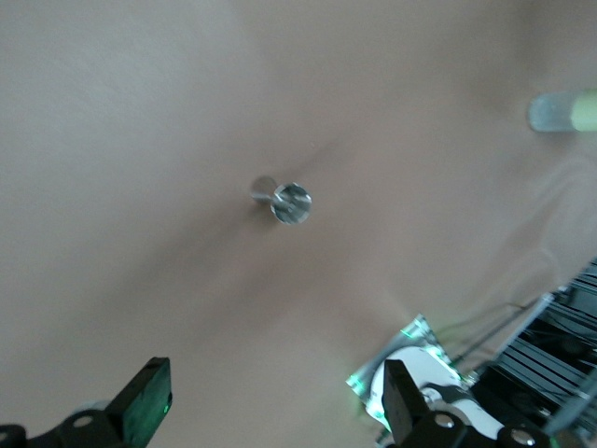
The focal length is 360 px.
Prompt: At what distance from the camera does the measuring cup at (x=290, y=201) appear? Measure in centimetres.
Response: around 42.3 centimetres

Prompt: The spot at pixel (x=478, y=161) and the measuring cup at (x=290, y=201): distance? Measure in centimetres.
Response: around 43.1 centimetres

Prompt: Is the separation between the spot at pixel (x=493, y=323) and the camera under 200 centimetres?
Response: yes

